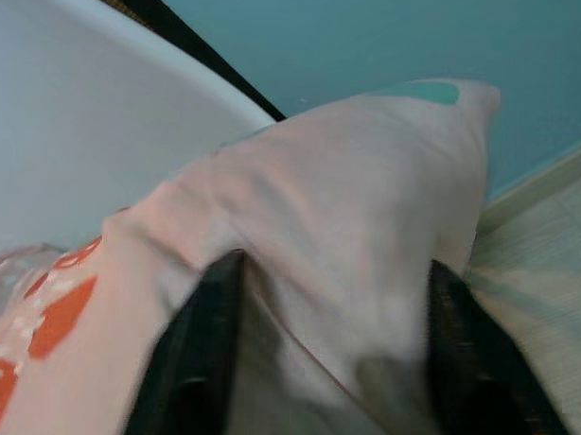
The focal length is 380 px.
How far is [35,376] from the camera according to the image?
0.432 feet

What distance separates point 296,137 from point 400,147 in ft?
0.11

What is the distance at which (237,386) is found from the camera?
92 millimetres

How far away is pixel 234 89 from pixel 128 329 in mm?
229

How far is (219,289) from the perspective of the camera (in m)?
0.10

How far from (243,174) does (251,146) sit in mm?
16

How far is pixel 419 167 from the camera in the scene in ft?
0.36

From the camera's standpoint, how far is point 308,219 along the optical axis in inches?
4.09

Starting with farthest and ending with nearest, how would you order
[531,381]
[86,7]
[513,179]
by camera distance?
[513,179] → [86,7] → [531,381]

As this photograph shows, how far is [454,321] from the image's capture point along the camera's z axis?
8.1 cm

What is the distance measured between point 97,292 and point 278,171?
7.5 cm

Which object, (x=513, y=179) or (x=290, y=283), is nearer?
(x=290, y=283)

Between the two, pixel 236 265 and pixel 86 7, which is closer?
pixel 236 265

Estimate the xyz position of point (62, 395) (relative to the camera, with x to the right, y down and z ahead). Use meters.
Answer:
(-0.067, 0.053, 0.114)

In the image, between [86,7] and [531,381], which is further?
[86,7]

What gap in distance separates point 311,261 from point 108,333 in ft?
0.22

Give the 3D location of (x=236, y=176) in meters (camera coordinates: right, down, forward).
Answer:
(-0.017, -0.013, 0.121)

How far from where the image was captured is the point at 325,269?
97 mm

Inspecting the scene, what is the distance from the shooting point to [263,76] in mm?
420

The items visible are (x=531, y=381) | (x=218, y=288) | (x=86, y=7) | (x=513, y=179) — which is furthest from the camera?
(x=513, y=179)

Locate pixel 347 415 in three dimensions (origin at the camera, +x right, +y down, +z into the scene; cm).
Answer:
(1.3, 4.5, 8.8)

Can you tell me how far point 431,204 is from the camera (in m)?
0.11
